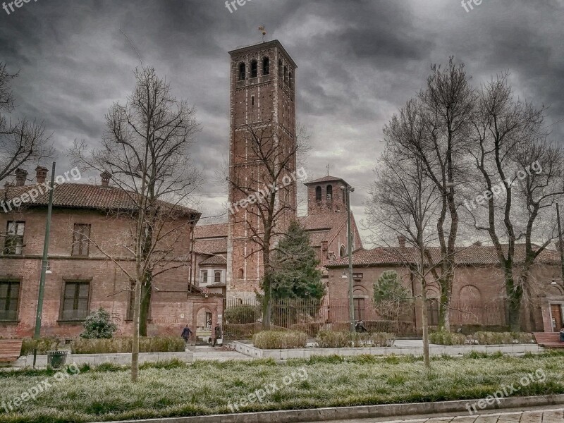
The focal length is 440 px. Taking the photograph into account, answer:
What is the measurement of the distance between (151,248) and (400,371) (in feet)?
23.5

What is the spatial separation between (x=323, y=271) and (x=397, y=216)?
25.4m

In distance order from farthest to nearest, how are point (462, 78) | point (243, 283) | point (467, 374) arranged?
1. point (243, 283)
2. point (462, 78)
3. point (467, 374)

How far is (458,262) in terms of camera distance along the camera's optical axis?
33.7m

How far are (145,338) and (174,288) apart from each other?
36.7 feet

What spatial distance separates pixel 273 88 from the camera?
5062 centimetres

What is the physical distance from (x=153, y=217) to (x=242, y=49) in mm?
39738

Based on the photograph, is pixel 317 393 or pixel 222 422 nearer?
pixel 222 422

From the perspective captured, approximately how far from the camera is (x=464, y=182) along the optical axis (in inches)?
962

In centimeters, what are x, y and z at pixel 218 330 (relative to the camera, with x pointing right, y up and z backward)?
(-371, -699, -2594)

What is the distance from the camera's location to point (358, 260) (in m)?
38.7

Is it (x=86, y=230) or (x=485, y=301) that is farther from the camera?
(x=485, y=301)

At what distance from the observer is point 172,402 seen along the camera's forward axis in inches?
317

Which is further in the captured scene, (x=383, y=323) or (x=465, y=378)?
(x=383, y=323)

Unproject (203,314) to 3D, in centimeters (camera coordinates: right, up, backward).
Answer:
(-938, -1232, -5262)

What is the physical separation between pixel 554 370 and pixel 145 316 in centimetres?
1830

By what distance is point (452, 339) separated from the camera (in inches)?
763

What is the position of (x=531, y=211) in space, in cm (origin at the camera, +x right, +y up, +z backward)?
(1430, 2, -2523)

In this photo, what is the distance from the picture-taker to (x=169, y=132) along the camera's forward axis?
58.9 ft

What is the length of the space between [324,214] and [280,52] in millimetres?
21478

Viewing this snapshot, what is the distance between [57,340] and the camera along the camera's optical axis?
1761 cm

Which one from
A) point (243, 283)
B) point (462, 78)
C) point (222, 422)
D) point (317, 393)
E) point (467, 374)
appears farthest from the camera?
point (243, 283)

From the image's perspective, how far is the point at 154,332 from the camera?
2659 centimetres
